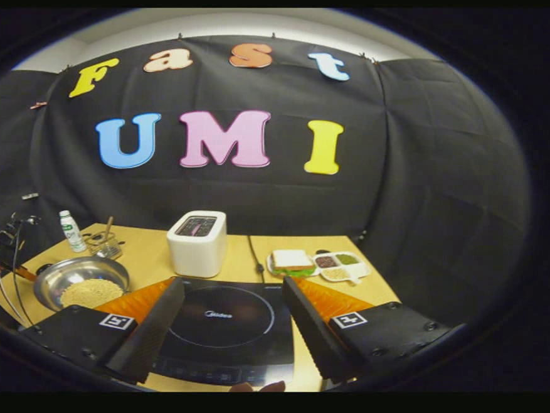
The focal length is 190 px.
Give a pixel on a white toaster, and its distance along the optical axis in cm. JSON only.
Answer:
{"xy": [197, 241], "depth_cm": 38.6}

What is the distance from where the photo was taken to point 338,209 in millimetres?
866

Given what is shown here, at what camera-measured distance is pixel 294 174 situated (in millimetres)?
763

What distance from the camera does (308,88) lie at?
63.3 centimetres

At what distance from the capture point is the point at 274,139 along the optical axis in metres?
0.696

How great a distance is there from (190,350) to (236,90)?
2.883ft

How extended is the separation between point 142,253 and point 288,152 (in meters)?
0.686

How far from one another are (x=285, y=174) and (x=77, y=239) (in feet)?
2.772

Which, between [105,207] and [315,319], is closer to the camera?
[315,319]

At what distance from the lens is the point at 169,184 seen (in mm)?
696

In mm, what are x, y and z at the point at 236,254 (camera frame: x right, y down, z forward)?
(-119, 172, 576)

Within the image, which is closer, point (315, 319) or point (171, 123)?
point (315, 319)

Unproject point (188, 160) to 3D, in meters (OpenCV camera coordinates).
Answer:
(-0.330, -0.209, 0.672)

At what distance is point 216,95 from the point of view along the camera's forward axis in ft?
1.926

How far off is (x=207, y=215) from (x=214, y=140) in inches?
13.44

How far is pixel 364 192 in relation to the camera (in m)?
0.857

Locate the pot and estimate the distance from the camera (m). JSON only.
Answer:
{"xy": [81, 274], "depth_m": 0.263}

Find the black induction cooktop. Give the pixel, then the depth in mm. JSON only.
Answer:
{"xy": [226, 319], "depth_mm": 281}

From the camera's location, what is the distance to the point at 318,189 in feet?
2.650

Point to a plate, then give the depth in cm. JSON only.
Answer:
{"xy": [270, 267], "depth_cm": 50.1}

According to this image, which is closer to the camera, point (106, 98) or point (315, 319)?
point (315, 319)

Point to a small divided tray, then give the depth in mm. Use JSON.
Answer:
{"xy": [342, 266], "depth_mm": 542}
